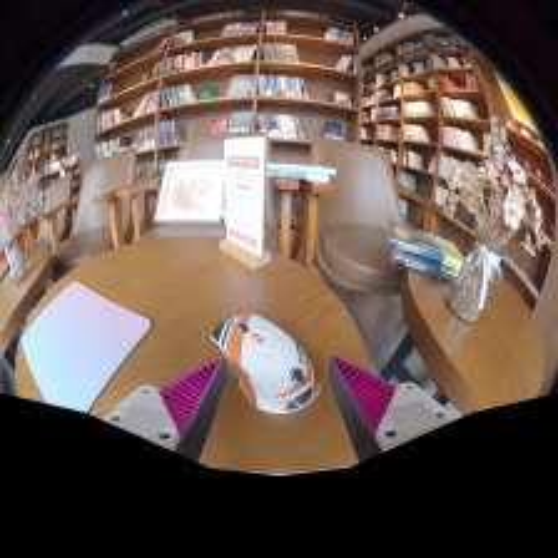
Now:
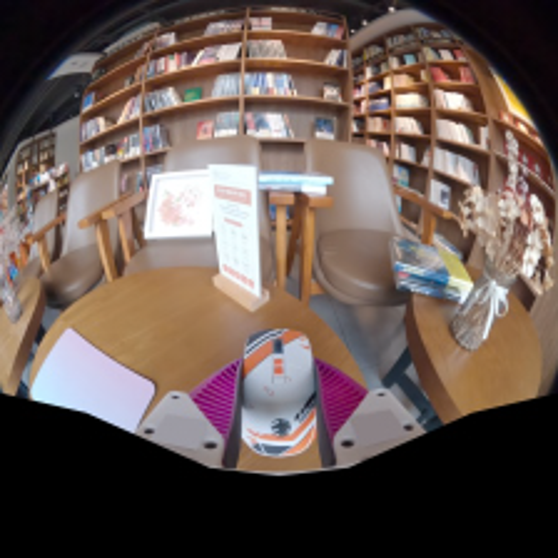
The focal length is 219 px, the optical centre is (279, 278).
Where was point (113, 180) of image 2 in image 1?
[128, 166]
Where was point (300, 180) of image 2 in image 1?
[305, 170]
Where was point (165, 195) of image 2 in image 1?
[178, 182]
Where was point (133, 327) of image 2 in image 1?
[139, 278]
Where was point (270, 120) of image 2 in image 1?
[281, 122]
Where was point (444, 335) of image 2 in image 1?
[440, 306]
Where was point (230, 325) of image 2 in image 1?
[231, 278]
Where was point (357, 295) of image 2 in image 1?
[356, 279]
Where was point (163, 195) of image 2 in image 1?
[176, 182]
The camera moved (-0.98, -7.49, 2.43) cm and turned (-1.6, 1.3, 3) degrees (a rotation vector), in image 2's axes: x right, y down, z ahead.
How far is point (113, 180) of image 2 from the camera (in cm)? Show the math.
Same point in image 1: (128, 166)
Lens distortion: too large to triangulate
Depth ≈ 73.2 cm
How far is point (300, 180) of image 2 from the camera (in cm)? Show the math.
Same point in image 1: (305, 170)
Lens distortion: too large to triangulate
Depth ≈ 57.5 cm
